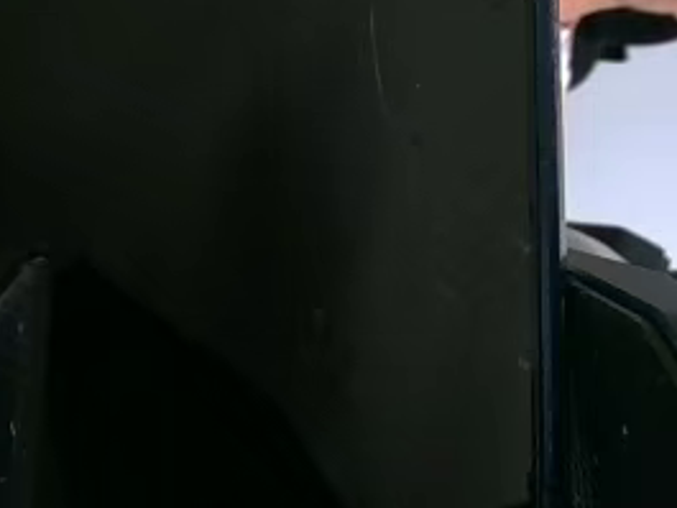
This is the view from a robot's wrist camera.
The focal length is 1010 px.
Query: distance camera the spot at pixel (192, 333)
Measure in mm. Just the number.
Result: 100
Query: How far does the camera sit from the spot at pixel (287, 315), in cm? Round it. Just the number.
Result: 10
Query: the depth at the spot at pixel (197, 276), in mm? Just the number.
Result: 101
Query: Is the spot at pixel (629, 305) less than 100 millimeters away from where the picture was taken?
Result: yes
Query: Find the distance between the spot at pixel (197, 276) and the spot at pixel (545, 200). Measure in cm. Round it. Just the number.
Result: 3
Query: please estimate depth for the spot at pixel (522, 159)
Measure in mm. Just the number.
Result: 93
